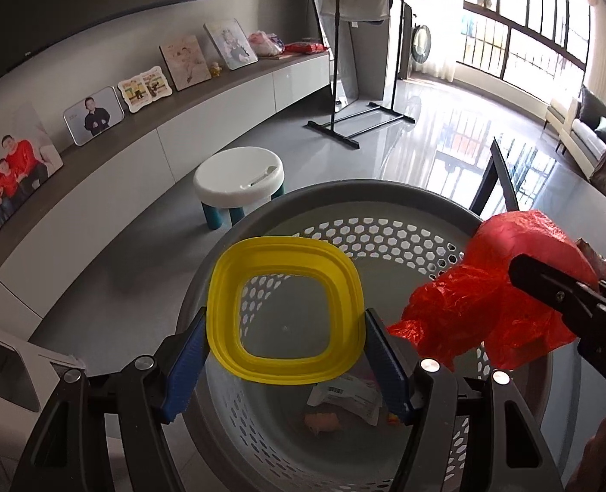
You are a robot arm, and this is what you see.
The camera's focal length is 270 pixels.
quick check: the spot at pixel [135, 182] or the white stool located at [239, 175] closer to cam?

Looks like the spot at pixel [135, 182].

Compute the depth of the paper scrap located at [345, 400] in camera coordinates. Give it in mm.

The depth is 303 mm.

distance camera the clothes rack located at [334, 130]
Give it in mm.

Looks like 1283 mm.

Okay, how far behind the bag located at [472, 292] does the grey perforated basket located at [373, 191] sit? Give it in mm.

About 118 mm.

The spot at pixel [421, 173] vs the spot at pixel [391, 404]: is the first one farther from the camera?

yes

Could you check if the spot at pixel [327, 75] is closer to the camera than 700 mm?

no

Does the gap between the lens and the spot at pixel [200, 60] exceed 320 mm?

yes

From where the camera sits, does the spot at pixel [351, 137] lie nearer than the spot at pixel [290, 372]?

no

